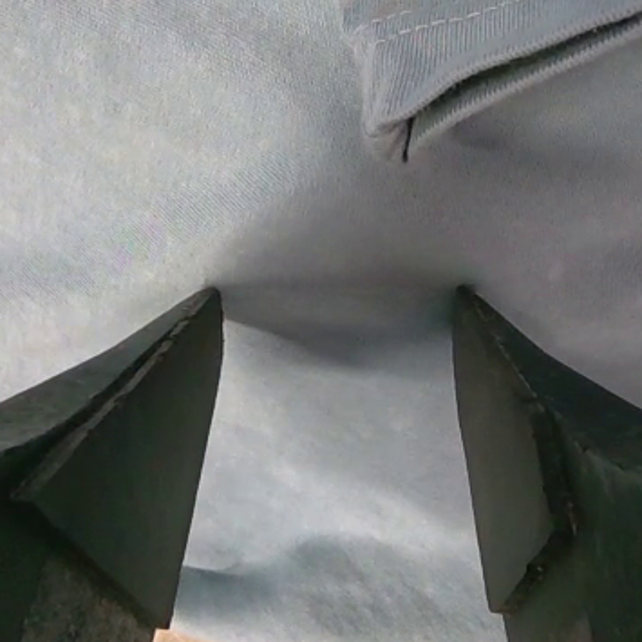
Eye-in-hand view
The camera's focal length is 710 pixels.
> Are the gripper fingertips closer than 0.03 m to the cloth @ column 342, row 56? Yes or no?
no
